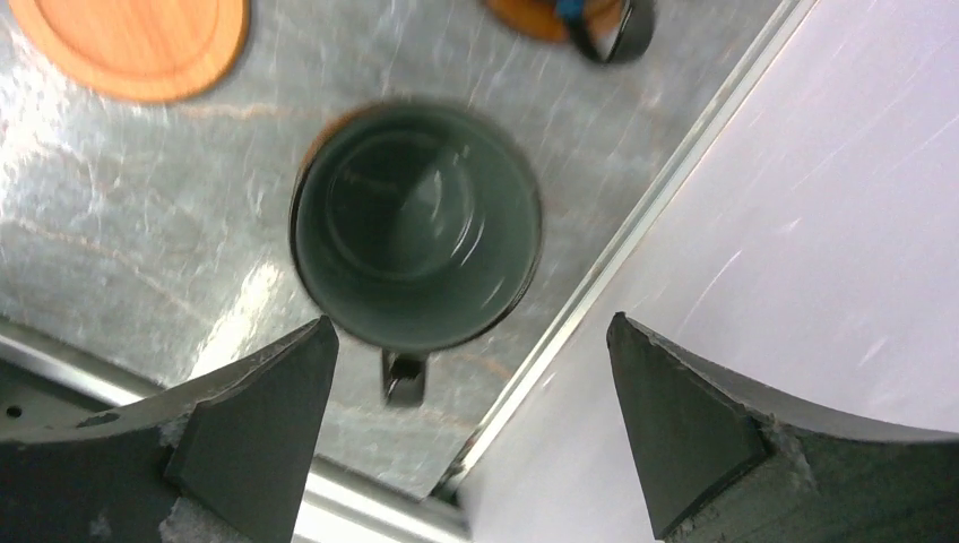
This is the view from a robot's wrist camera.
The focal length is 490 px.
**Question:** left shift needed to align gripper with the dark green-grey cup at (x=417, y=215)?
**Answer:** Yes.

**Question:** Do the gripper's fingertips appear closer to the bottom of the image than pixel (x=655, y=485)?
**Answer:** No.

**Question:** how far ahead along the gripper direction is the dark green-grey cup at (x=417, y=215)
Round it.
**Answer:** Depth-wise, along the approach, the dark green-grey cup at (x=417, y=215) lies in front of the fingers by 4 inches.

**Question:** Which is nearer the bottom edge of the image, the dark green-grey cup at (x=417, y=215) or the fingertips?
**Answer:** The fingertips are closer to the bottom edge than the dark green-grey cup at (x=417, y=215).

